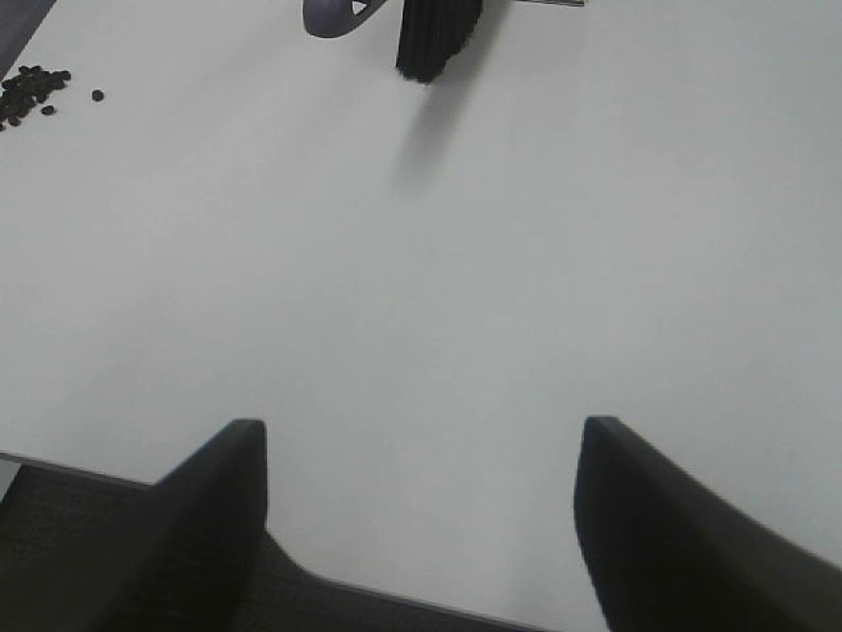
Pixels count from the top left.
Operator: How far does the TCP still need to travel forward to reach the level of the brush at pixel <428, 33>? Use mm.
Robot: 429
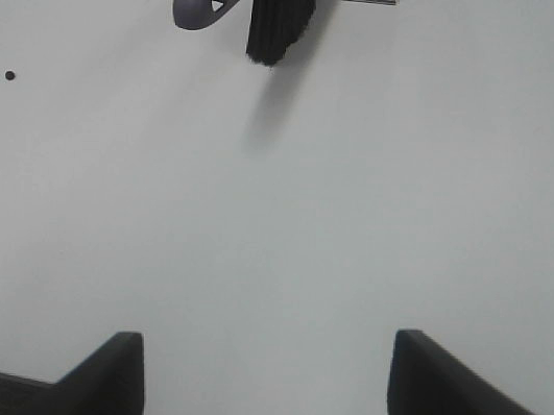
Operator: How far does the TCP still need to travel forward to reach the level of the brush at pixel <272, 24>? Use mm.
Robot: 427
